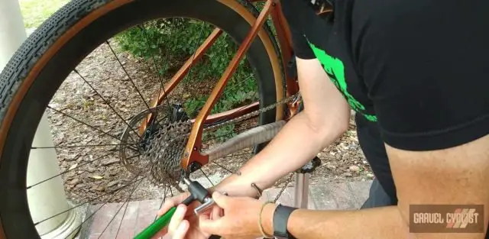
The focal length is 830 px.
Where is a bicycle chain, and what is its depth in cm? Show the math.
Position in the image: (178, 140)
Endpoints: (149, 161), (297, 92)
Apparent span = sqrt((297 - 149)**2 + (161 - 92)**2) = 163 px
True span ~ 34.4 cm
Depth = focal length * true span / apparent span = 830 * 34.4 / 163 = 175.2 cm
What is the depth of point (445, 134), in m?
1.14
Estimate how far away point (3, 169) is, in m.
1.53
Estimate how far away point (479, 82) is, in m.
1.13
